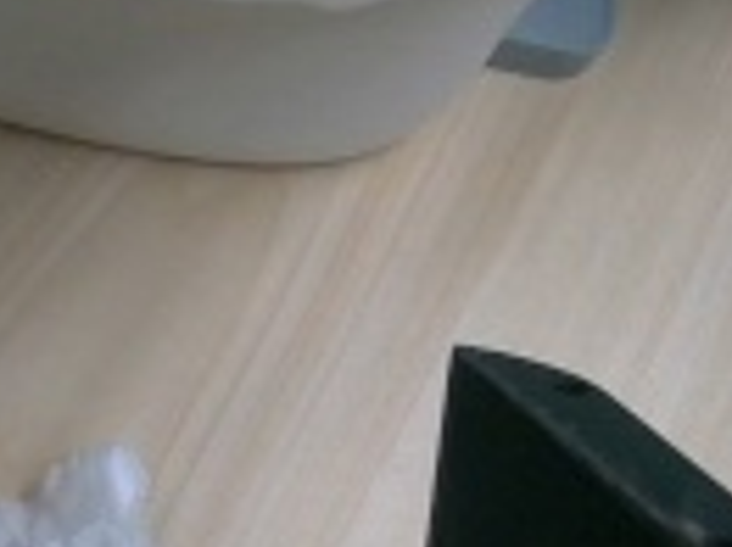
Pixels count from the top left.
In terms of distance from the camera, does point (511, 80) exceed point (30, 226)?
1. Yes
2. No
1. Yes
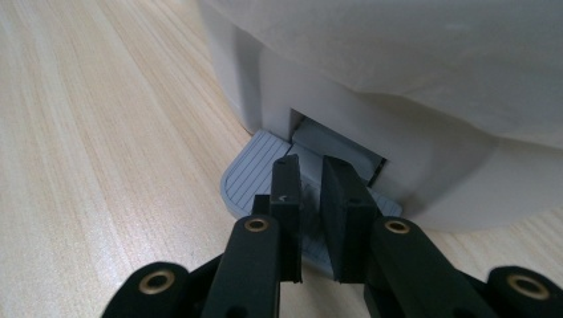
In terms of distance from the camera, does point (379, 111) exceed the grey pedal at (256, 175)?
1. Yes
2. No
2. No
